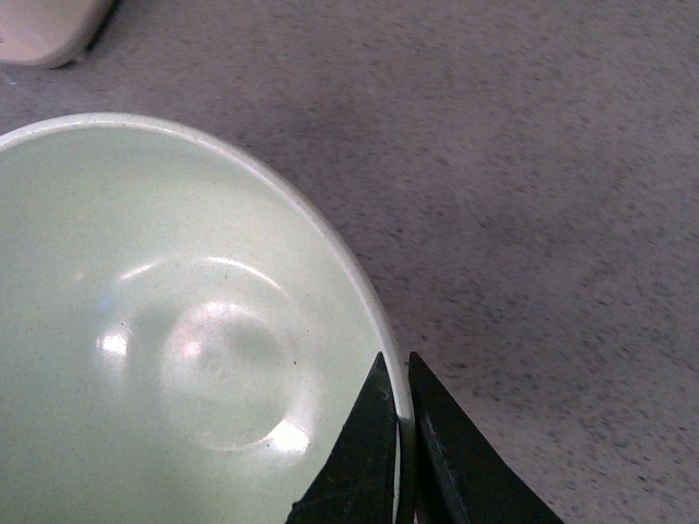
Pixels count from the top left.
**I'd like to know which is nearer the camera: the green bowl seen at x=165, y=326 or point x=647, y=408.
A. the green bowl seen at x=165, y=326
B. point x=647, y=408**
A. the green bowl seen at x=165, y=326

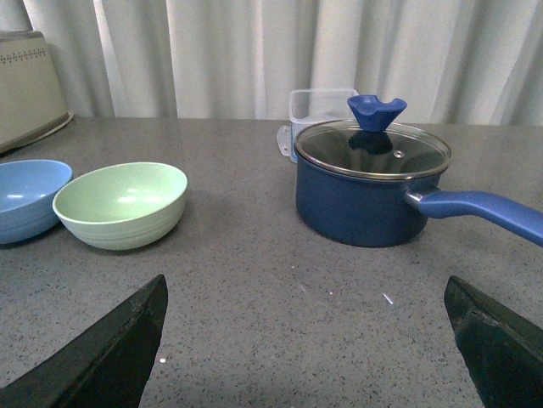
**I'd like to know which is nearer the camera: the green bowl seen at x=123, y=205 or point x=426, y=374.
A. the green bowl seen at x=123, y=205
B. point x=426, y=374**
B. point x=426, y=374

